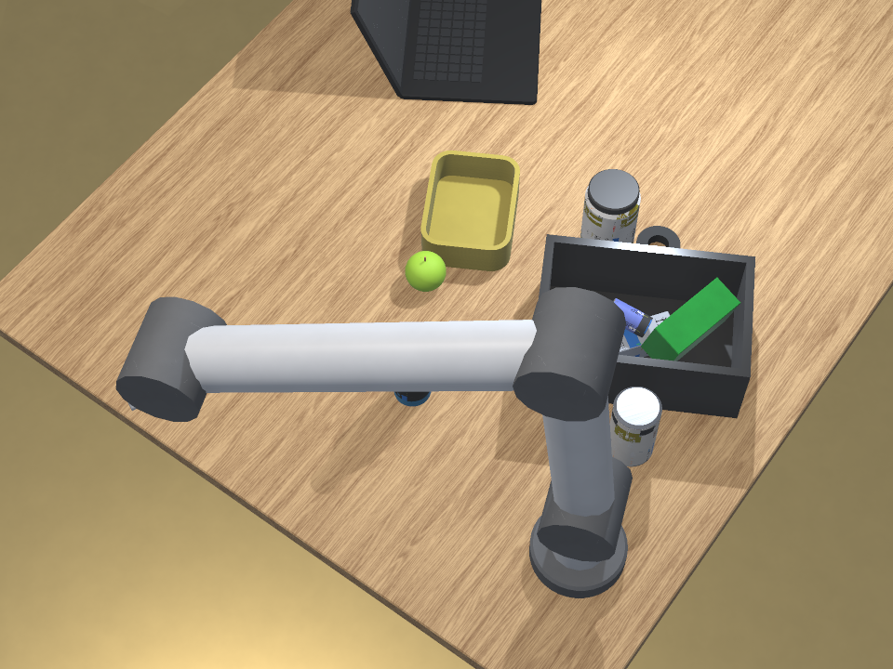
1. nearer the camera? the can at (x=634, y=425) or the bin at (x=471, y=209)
The can
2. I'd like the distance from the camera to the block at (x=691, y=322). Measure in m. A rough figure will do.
2.2 m
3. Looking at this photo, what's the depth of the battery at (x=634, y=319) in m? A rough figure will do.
2.2 m
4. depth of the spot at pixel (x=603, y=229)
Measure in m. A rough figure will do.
2.3 m
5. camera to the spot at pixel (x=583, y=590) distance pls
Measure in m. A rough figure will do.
2.1 m
